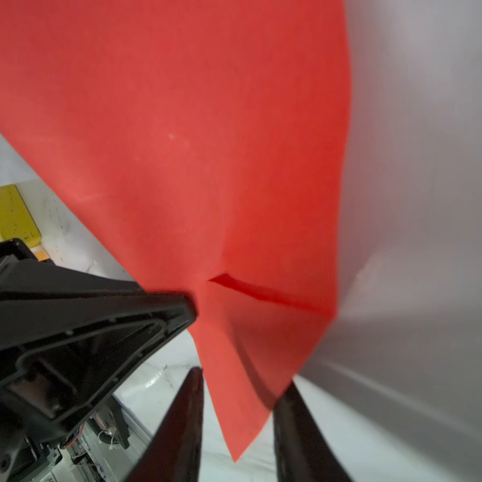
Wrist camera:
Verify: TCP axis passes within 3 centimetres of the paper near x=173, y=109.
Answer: Nope
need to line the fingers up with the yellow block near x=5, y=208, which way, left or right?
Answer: Left
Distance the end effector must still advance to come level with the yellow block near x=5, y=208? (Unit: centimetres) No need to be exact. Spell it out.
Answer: Nineteen centimetres
